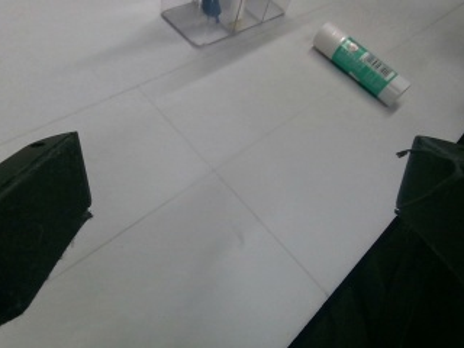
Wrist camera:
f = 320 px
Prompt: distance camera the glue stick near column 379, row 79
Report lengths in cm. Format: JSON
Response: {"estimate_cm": 28.0}

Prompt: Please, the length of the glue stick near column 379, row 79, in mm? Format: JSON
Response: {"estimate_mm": 95}

